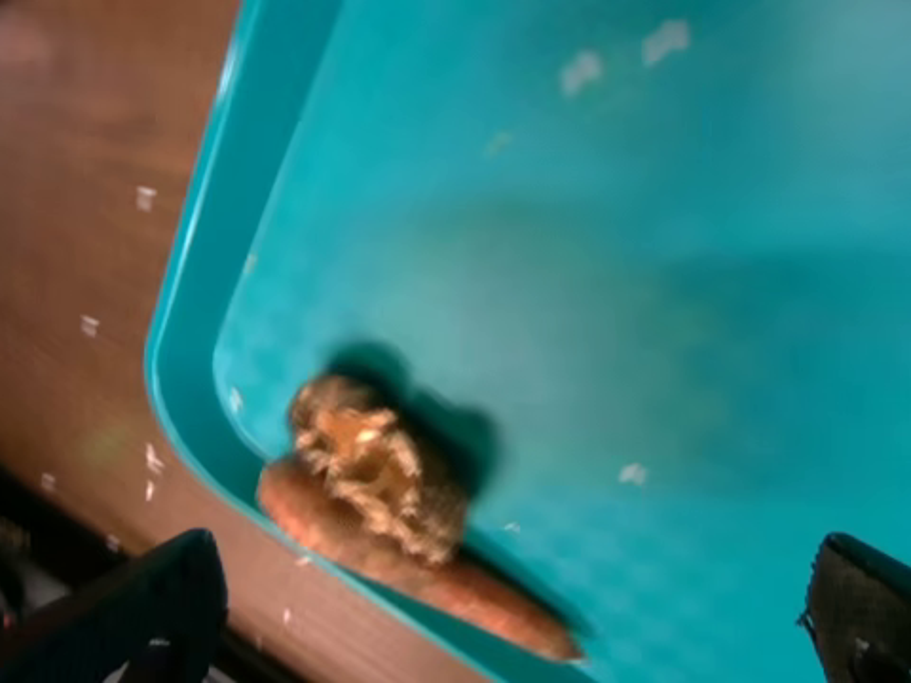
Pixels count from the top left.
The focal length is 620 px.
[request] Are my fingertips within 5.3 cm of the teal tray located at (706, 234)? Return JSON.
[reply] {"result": false}
